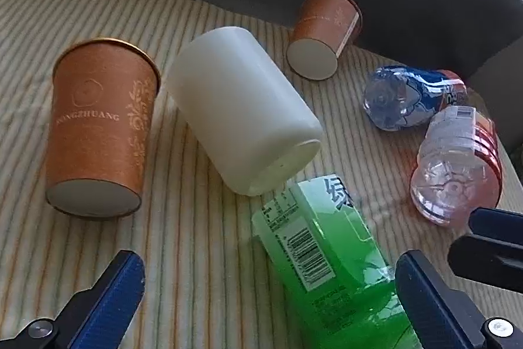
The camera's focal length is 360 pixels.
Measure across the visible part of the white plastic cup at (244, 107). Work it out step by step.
Real span ≈ 6.7 cm
Opposite edges: (198, 141), (285, 77)
Apparent span = √((285 - 198)² + (141 - 77)²) = 108 px
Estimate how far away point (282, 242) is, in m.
0.18
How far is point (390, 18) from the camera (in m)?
0.46
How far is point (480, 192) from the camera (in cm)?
25.4
